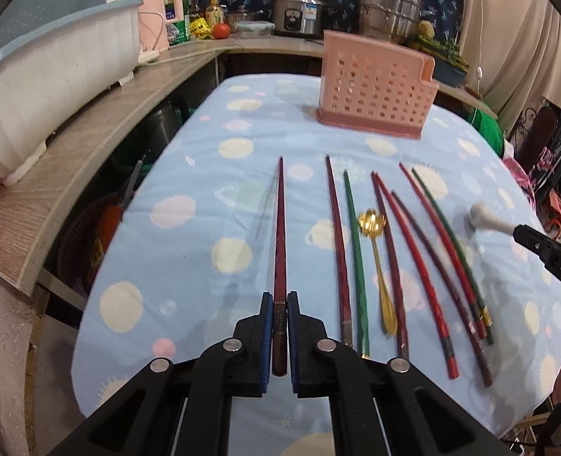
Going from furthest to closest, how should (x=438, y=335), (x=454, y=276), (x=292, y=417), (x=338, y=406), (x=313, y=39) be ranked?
(x=313, y=39) > (x=454, y=276) > (x=438, y=335) > (x=292, y=417) > (x=338, y=406)

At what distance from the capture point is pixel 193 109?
691mm

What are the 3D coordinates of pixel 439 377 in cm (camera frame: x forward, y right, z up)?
(13.1, 12.9, -11.9)

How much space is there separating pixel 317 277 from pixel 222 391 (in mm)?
144

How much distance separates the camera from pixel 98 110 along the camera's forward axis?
0.828 ft

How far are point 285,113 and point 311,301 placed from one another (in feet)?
0.979

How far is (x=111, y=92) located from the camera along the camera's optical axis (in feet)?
0.989

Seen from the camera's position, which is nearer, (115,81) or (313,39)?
(115,81)

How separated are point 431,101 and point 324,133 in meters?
0.193

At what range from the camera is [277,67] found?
70.1cm

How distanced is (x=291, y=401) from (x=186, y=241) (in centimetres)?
15.6

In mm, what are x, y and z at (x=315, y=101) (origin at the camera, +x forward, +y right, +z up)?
(391, 65, 233)

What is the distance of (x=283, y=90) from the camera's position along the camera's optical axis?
42.1 centimetres

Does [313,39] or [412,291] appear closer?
[412,291]

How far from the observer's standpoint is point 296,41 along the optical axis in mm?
690

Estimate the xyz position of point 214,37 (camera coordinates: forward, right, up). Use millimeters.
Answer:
(712, -264, 776)

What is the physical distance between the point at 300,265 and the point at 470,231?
0.720 feet

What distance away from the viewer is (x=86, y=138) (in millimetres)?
203

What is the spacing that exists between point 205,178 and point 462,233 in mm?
303

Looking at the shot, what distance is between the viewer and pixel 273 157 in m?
0.275

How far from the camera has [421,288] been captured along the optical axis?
18.1cm

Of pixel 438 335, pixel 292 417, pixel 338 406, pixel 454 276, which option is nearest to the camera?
pixel 338 406

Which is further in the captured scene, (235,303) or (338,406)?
(235,303)
